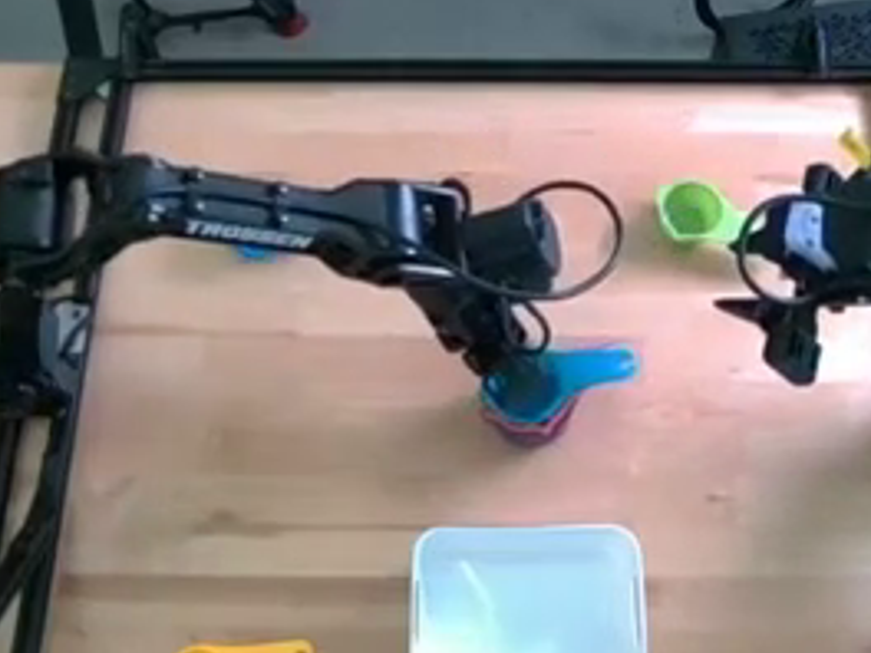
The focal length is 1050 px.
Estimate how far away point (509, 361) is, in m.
0.878
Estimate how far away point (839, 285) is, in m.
0.815
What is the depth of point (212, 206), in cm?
71.1
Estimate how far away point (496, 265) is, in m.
0.816
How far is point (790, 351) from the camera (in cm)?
80.4
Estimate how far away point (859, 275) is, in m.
0.793
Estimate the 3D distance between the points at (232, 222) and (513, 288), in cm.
26.8
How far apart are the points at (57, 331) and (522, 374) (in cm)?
40.9
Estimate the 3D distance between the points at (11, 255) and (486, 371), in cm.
37.9
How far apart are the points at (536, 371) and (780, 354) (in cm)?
19.5
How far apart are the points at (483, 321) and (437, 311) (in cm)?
4.7
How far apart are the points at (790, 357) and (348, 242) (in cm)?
34.6
